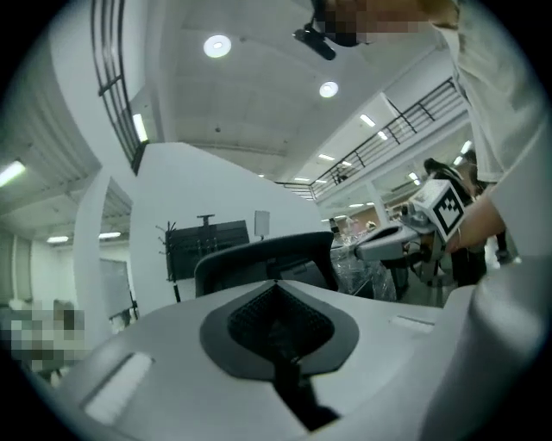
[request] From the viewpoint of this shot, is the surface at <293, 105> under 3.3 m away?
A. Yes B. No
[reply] B. No
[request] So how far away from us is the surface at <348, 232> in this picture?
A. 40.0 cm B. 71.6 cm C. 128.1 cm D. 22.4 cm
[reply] C. 128.1 cm
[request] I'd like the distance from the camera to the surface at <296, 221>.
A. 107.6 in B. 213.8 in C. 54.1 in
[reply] A. 107.6 in
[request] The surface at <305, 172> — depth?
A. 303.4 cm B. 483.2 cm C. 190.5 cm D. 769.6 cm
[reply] D. 769.6 cm
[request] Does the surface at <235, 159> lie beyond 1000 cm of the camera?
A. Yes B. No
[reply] B. No
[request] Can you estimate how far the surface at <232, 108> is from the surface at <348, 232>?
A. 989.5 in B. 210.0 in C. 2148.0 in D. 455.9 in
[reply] B. 210.0 in
